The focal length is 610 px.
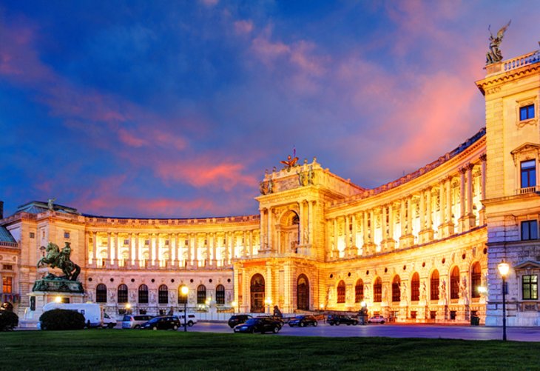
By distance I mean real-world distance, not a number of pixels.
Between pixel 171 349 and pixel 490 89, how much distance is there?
3967 cm

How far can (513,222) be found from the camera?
51.1 metres

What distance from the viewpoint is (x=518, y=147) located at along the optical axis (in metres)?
52.7

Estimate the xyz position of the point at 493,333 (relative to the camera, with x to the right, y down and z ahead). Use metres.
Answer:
(14.98, 9.91, 41.16)

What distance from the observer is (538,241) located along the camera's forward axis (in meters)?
49.2

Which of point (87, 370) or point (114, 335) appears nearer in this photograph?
point (87, 370)

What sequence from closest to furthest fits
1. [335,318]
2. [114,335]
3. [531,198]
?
1. [114,335]
2. [531,198]
3. [335,318]

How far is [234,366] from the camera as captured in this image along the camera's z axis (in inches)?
856

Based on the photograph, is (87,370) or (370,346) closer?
(87,370)

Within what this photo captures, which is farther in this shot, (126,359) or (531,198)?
(531,198)

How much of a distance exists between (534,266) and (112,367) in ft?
125

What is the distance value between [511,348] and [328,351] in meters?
7.95

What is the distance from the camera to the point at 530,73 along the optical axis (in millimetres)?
53125

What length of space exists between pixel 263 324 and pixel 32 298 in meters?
27.3

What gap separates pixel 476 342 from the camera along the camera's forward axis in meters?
30.6

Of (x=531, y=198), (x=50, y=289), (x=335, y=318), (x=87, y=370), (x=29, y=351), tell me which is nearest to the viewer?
(x=87, y=370)

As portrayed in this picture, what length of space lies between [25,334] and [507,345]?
3323 cm

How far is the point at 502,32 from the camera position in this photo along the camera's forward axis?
186 ft

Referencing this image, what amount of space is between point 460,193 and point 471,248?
327 inches

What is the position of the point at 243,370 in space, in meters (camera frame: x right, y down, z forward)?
(-0.89, 6.23, 20.72)

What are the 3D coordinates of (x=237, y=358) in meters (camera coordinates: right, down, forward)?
(-1.29, 6.94, 24.66)

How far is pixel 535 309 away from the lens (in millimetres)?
48656

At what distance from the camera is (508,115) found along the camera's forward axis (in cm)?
5428
